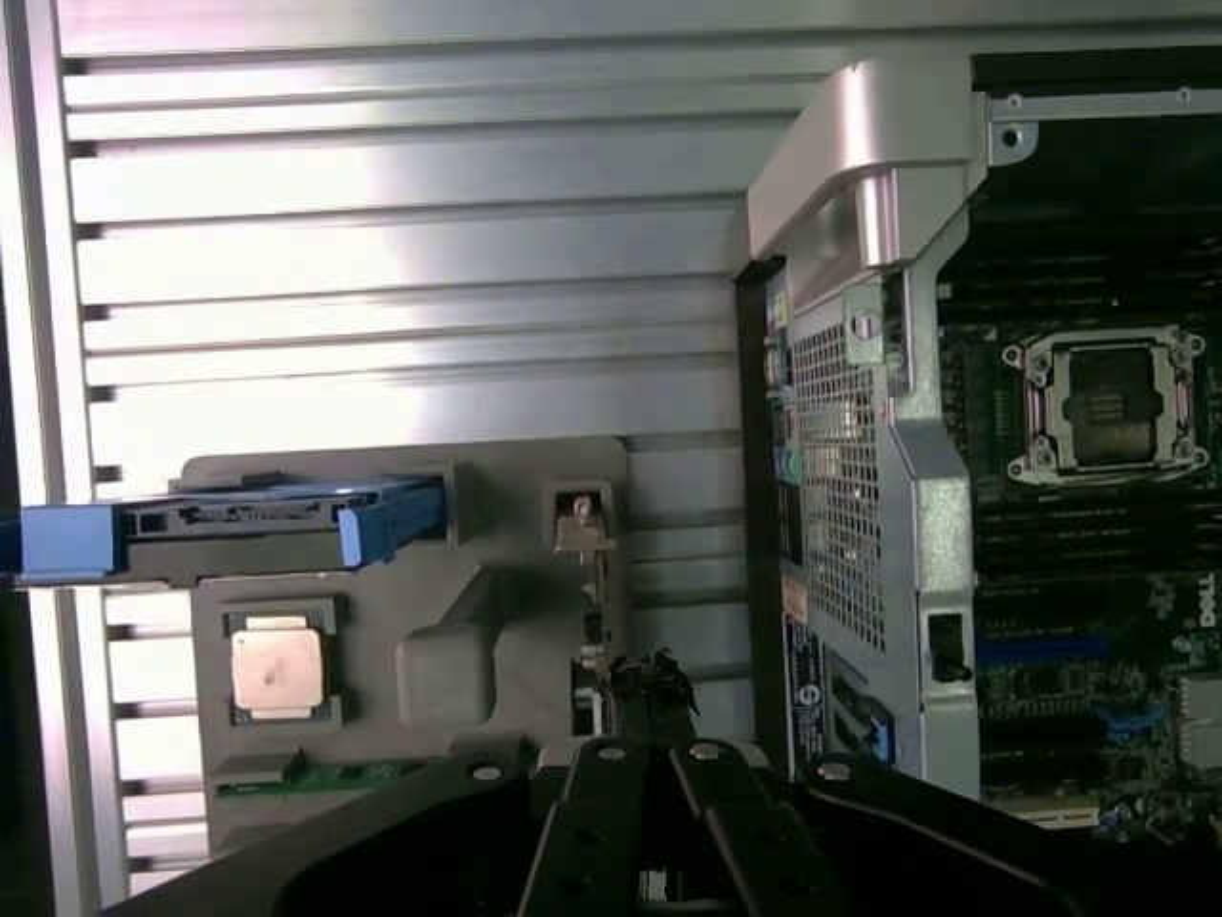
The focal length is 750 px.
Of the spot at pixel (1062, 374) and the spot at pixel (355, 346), the spot at pixel (355, 346) is lower.
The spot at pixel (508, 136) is 0 mm above the table.
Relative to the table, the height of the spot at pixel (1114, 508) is 17 mm.
